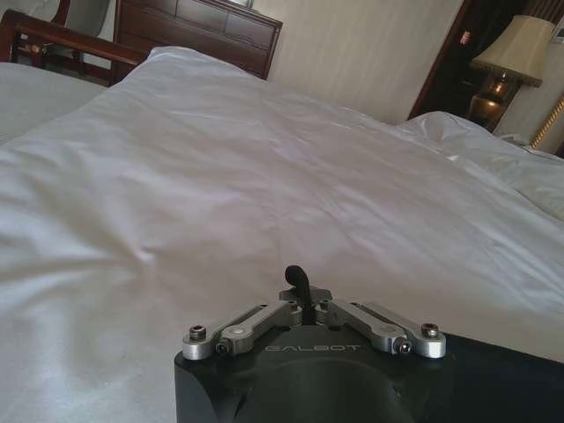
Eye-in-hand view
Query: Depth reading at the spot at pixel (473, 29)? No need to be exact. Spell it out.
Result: ten feet
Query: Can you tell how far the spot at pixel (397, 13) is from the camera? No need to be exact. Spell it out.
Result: ten feet
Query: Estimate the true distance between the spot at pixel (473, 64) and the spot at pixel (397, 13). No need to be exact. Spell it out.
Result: four feet
